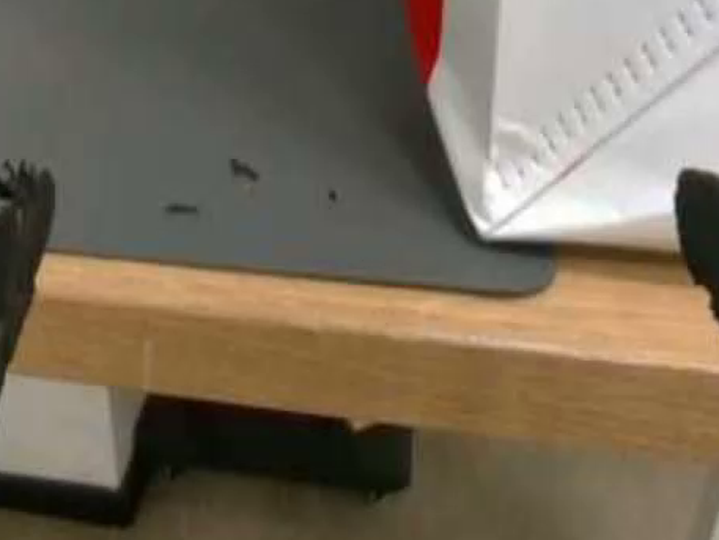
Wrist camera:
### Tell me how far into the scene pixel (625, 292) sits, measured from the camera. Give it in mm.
Close to 243 mm.

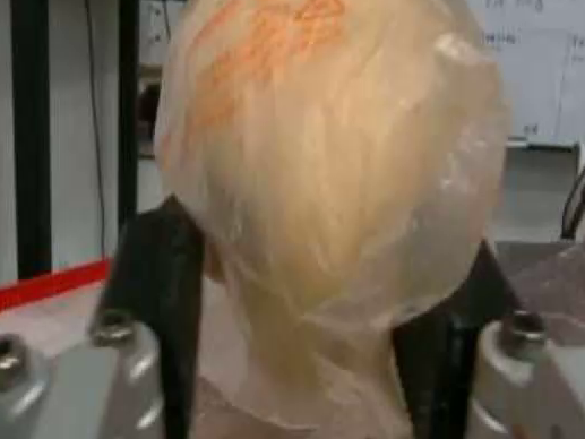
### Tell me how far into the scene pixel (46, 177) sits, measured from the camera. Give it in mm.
Close to 843 mm.

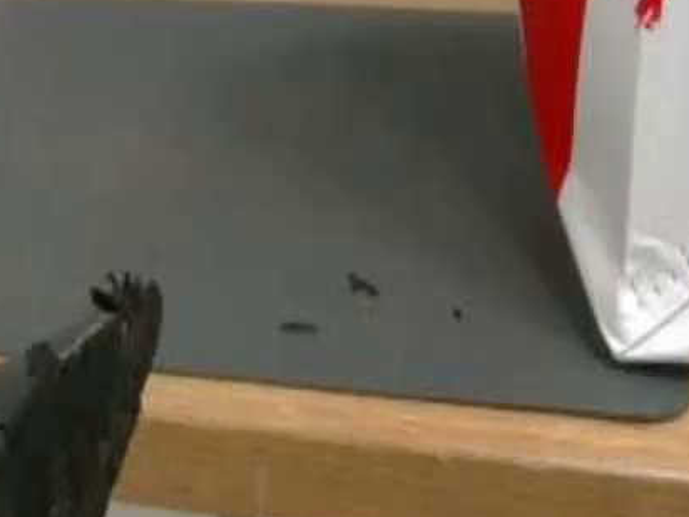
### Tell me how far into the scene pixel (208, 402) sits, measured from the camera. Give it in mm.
Close to 249 mm.

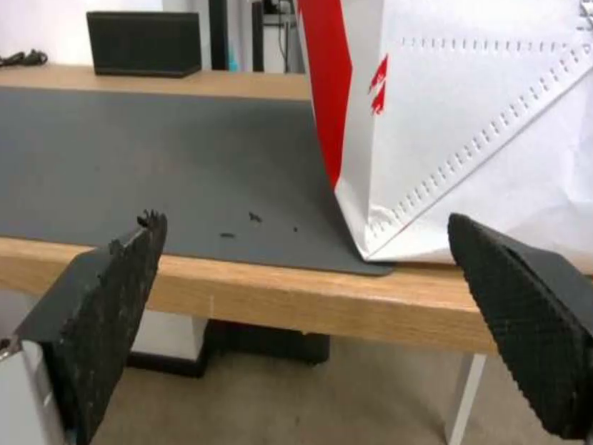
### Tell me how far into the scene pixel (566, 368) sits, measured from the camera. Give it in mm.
Close to 79 mm.

